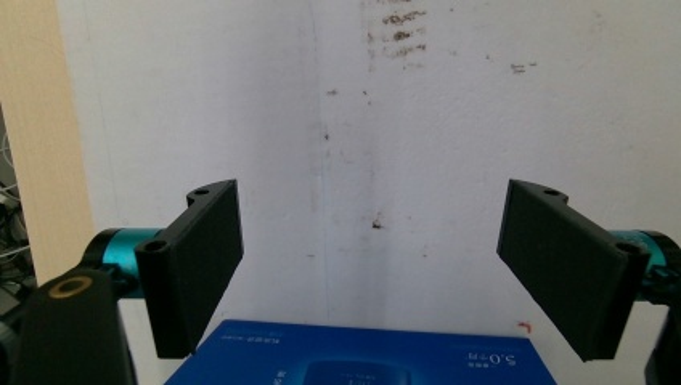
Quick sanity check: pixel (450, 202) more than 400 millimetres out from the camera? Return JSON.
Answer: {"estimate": false}
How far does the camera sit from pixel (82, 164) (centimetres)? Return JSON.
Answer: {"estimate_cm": 29.1}
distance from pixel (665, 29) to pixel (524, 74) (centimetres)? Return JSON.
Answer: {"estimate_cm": 8.3}
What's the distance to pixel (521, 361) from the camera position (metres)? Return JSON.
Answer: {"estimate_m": 0.237}
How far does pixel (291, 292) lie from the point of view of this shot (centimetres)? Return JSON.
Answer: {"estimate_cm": 28.4}
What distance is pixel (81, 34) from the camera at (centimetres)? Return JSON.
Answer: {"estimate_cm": 27.0}
